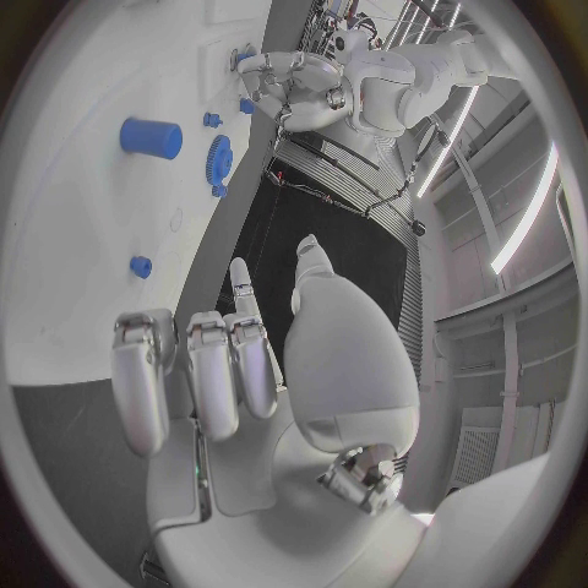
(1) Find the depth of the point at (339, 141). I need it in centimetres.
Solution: About 53.7 cm.
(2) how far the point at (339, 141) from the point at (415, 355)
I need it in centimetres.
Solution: Approximately 167.8 cm.
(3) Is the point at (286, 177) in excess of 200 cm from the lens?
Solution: no
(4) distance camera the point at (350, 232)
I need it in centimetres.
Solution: 108.4 cm from the camera.
